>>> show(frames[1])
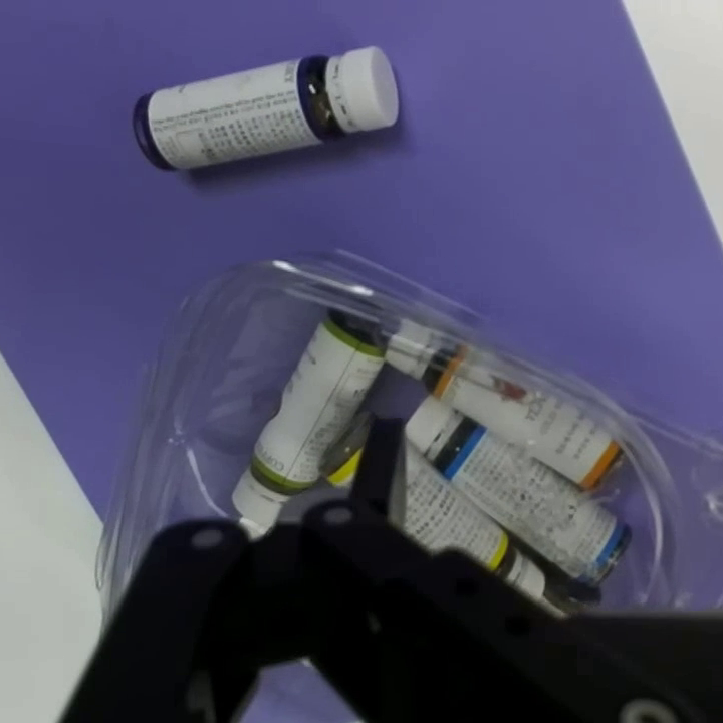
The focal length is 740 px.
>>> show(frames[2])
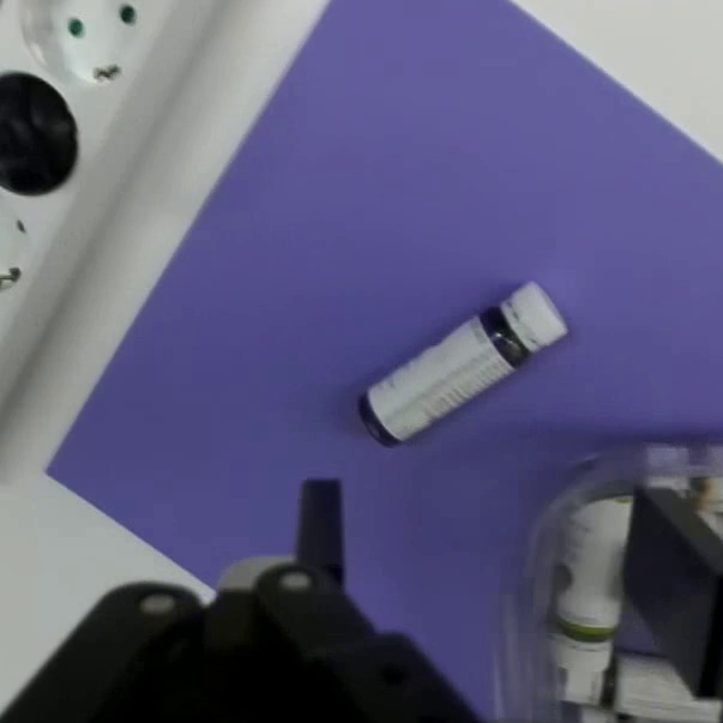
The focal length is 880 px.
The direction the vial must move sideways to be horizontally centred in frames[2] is left.
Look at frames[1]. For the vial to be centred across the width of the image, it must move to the left.
